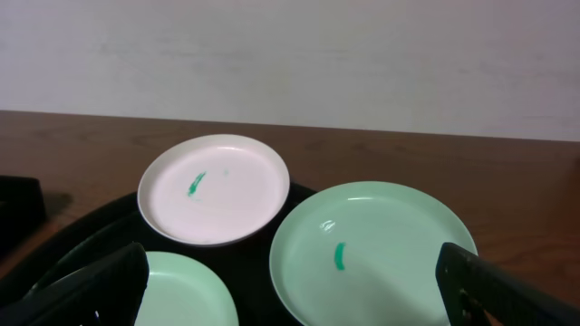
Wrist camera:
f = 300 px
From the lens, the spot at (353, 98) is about 23 inches away.
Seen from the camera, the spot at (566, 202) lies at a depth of 16 inches.
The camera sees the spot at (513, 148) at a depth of 21 inches.
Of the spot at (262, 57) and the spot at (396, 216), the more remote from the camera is the spot at (262, 57).
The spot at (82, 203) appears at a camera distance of 15 inches.
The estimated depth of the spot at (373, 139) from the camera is 22 inches.
